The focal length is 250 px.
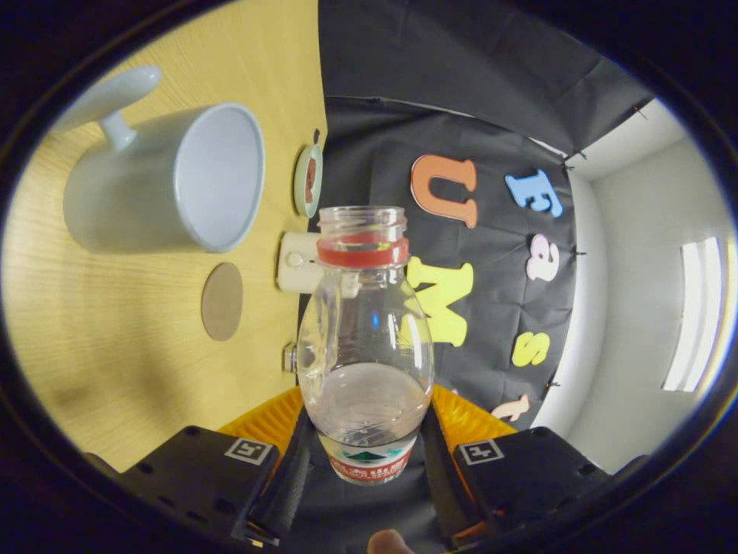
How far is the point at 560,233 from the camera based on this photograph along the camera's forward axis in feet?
3.79

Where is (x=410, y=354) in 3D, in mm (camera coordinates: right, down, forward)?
(16, 33, 91)

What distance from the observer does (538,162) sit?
1.11 metres

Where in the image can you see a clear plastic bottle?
(364, 338)

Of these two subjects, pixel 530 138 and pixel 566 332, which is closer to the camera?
pixel 530 138

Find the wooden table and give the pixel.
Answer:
(121, 362)

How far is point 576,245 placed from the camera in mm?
1201

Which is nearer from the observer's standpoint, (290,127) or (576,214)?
(290,127)

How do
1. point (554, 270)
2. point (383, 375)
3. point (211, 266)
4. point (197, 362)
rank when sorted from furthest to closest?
1. point (554, 270)
2. point (211, 266)
3. point (197, 362)
4. point (383, 375)

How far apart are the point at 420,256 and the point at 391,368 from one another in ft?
2.78

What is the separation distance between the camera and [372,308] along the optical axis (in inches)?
3.47

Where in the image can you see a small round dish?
(308,181)

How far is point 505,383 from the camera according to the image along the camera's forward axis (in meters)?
1.07

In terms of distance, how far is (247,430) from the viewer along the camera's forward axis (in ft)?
0.26

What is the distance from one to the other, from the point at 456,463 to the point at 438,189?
1023 millimetres

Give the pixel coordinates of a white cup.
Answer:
(175, 181)

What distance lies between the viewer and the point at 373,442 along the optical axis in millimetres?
88

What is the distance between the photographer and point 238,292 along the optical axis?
314 mm

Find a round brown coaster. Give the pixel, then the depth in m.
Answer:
(222, 301), 0.274 m

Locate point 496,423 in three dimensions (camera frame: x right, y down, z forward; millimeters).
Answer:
(56, 73, 82)

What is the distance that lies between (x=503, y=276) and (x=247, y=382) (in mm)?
1092

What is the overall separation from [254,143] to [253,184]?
27 mm
